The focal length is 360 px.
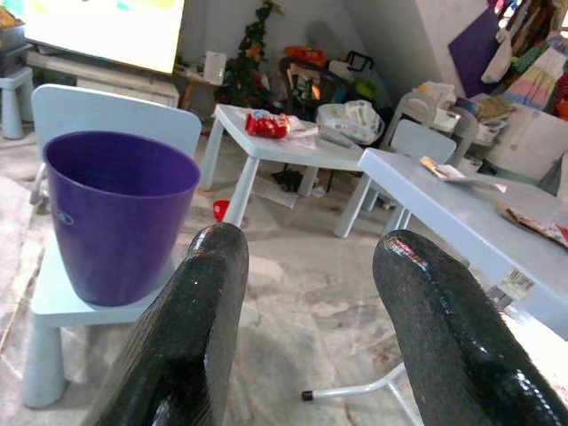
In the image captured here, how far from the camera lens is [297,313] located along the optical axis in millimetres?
1323

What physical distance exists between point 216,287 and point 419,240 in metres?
0.05

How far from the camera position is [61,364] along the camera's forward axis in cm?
80.7

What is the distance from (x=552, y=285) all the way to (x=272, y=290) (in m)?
1.04

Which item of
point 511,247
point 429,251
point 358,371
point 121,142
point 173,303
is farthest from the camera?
point 358,371

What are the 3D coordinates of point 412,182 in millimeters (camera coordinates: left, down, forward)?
(-222, -51, 639)

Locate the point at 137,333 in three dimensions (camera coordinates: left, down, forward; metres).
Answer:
(0.025, 0.020, 0.060)

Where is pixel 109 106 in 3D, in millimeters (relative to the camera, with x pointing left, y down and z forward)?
(426, -250, 858)

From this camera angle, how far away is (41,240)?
1.24 metres

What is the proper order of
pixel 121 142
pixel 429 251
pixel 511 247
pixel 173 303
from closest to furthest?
1. pixel 173 303
2. pixel 429 251
3. pixel 511 247
4. pixel 121 142

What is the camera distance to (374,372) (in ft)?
3.95

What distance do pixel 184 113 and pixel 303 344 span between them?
82.4 centimetres

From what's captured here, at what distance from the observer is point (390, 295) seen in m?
0.09

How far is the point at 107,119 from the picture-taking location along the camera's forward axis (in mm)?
865

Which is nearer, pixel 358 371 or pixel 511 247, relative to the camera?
pixel 511 247

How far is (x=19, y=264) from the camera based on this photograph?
112.3 cm

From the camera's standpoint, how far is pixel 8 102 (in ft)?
5.38

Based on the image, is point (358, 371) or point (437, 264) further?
point (358, 371)

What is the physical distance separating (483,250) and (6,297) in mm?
1198

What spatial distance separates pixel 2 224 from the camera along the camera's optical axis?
124.3 centimetres

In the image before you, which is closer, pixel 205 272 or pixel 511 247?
pixel 205 272

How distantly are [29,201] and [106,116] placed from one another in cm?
78.2

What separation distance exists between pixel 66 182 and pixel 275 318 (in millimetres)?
864
